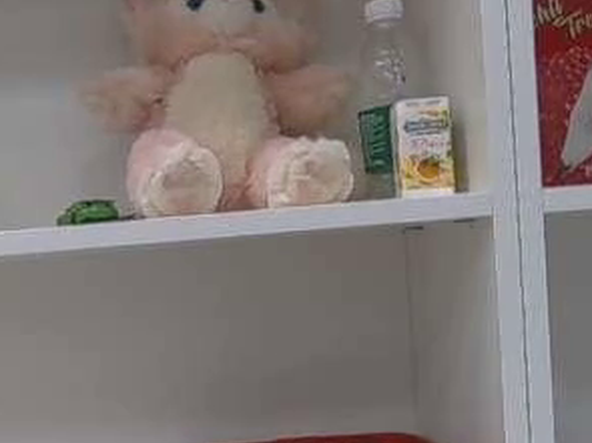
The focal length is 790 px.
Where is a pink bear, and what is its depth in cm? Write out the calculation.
Location: (227, 107)
Opposite edges: (90, 87), (334, 69)
Apparent size = sqrt((334 - 90)^2 + (87 - 69)^2) = 245 px
Physical size: about 22.0 cm
Distance = focal length * physical size / apparent size = 790 * 22.0 / 245 = 70.9 cm
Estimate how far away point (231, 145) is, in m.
0.68
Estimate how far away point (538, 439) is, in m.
0.59
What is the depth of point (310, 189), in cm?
62.4
